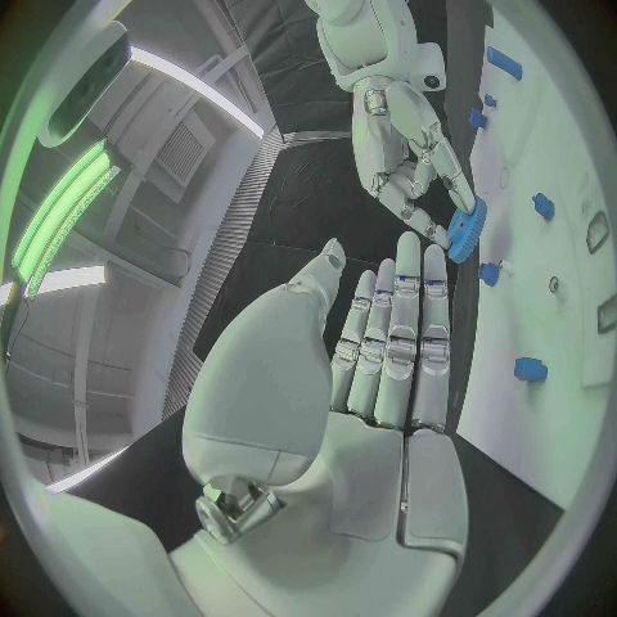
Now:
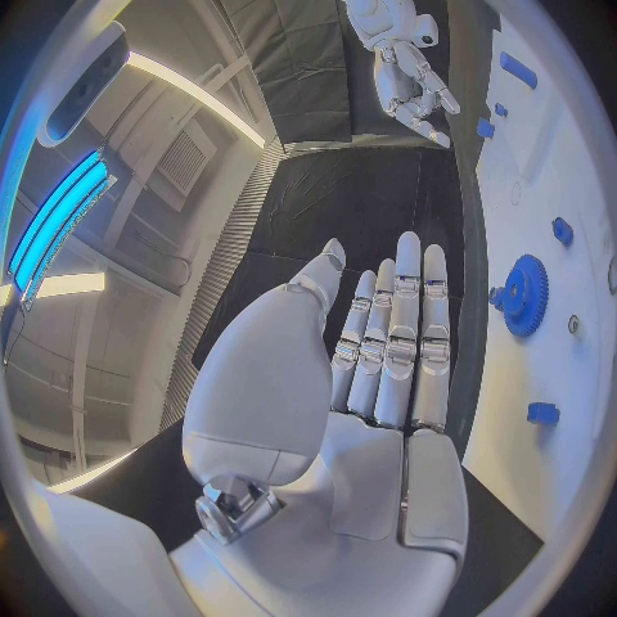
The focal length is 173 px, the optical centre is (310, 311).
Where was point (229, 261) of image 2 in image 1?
[228, 251]
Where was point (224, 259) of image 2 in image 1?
[223, 248]
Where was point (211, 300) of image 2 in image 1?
[211, 290]
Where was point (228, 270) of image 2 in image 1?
[227, 260]
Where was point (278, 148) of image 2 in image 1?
[277, 137]
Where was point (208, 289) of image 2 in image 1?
[208, 279]
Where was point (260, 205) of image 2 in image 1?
[259, 194]
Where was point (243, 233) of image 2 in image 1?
[243, 223]
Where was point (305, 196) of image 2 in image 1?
[304, 185]
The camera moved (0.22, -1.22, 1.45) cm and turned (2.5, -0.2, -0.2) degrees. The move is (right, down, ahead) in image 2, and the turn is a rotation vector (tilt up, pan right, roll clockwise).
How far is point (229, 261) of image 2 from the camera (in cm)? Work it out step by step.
Same point in image 1: (228, 251)
Lens distortion: too large to triangulate
Depth ≈ 119.1 cm
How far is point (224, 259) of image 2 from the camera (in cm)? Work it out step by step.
Same point in image 1: (223, 248)
Lens distortion: too large to triangulate
Depth ≈ 122.9 cm
